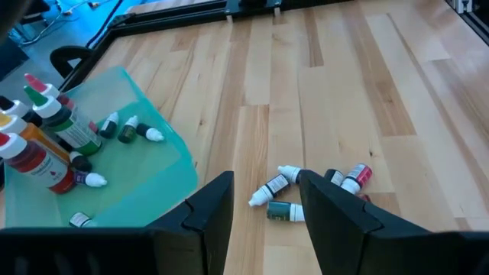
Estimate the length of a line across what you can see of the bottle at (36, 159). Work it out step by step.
True size: about 3.4 cm
Opposite edges: (26, 174), (43, 149)
Apparent size = sqrt((43 - 26)^2 + (174 - 149)^2) = 30 px
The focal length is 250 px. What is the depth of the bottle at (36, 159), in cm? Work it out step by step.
Depth = focal length * true size / apparent size = 250 * 3.4 / 30 = 28.3 cm
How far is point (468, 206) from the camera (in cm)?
23.1
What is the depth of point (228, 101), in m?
0.390
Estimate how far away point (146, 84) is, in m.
0.467
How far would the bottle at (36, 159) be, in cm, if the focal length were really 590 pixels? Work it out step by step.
Depth = focal length * true size / apparent size = 590 * 3.4 / 30 = 66.9 cm
